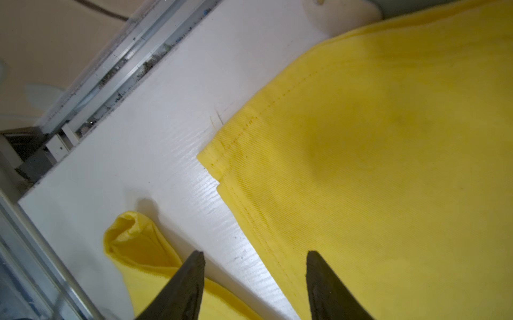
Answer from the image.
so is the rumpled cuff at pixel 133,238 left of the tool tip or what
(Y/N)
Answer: Y
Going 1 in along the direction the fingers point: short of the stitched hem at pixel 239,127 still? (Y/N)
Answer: Y
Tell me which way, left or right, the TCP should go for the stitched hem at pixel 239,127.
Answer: left
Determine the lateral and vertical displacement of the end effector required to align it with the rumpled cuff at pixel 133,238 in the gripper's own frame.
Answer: left by 101 mm and down by 33 mm
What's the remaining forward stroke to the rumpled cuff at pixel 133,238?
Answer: 42 mm
